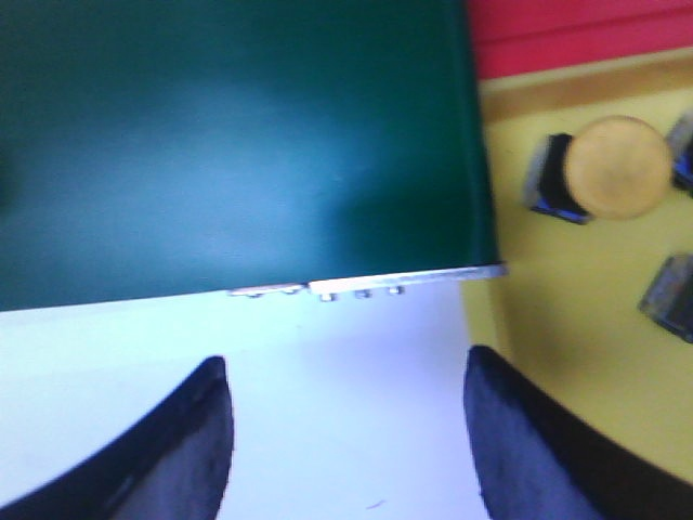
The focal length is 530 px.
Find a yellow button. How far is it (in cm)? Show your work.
Pixel: (617, 168)
Edges: (564, 167), (671, 167)
Apparent span = 671 - 564 = 107 px
Real span ≈ 3.8 cm
Depth = focal length × real span / apparent span = 530 × 3.8 / 107 = 18.8 cm
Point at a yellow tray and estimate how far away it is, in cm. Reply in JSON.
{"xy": [564, 319], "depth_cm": 28.0}
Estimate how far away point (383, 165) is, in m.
0.21
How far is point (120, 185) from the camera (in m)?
0.22
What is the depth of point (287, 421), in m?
0.29
